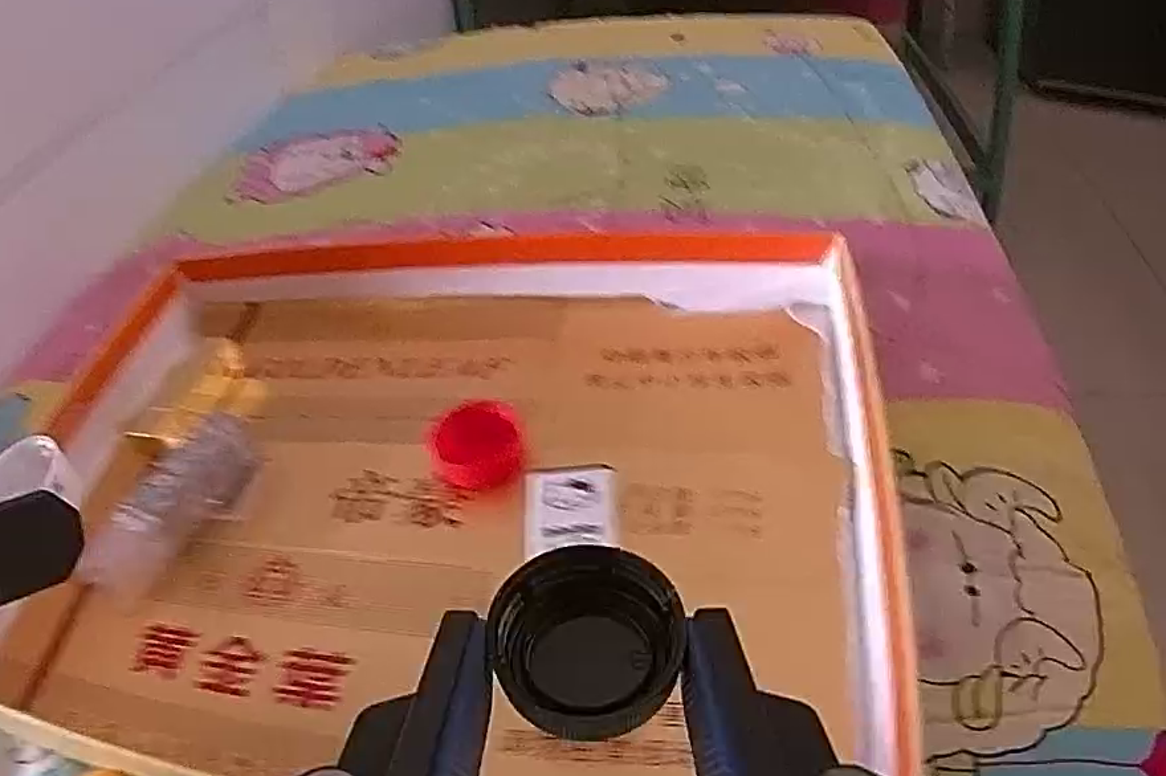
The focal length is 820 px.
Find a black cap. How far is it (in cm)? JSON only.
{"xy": [591, 644], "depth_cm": 12.8}
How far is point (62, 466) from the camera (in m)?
0.15
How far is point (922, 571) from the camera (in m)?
0.22
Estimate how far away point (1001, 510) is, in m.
0.23
